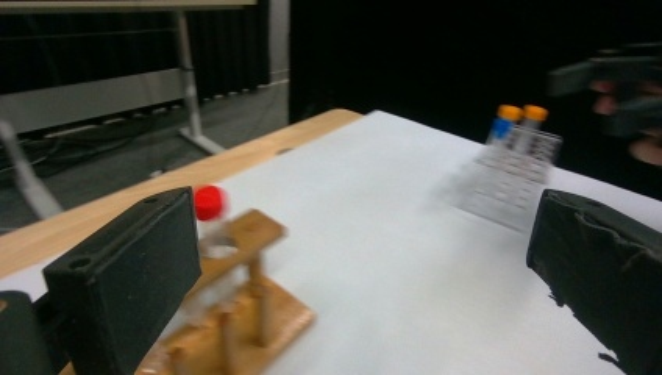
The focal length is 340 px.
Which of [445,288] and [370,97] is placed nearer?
[445,288]

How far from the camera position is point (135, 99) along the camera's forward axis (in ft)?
5.191

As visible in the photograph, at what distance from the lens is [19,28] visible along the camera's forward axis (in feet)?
4.594

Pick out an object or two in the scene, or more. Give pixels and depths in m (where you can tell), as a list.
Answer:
- clear rack [511, 177]
- wooden rack [242, 308]: 0.269 m

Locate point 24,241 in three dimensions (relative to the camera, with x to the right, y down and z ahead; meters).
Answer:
(-0.324, 0.056, 0.356)

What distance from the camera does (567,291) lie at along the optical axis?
78 mm

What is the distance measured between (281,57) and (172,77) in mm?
1285

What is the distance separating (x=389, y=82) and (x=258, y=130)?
1.035 meters

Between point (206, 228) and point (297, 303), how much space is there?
115 millimetres

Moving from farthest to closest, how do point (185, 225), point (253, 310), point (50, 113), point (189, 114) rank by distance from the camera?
point (189, 114) > point (50, 113) > point (253, 310) > point (185, 225)

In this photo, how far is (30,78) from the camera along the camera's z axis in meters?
1.479

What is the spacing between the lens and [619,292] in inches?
2.56

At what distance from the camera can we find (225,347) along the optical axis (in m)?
0.207

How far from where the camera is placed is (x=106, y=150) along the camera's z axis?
1718 millimetres

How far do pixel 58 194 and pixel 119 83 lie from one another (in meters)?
0.537

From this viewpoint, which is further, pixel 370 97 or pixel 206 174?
pixel 370 97

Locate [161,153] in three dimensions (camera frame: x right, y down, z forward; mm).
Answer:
(-874, -177, 1744)

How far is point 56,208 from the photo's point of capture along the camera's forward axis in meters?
1.272
